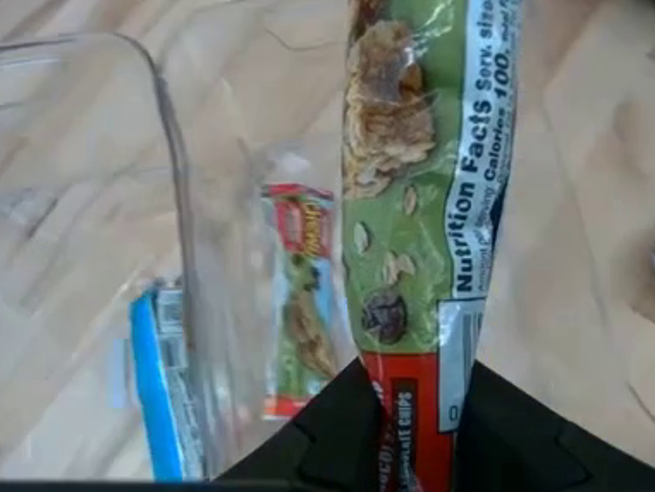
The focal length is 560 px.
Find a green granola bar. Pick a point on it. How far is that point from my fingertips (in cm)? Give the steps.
Where the fingertips would meet: pixel (417, 380), depth ≈ 11.0 cm
Green granola bar: pixel (422, 191), depth ≈ 7.6 cm
Forward = object depth - fingertip depth = 7.6 - 11.0 = -3.4 cm
Right of the fingertips ≈ -0.2 cm
Down from the fingertips ≈ -3.2 cm
Straight-line distance = √(forward² + right² + down²) = √((-3.4)² + (-0.2)² + (-3.2)²) = 4.7 cm
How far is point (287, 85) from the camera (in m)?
0.36
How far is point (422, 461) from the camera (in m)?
0.08
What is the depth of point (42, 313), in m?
0.32
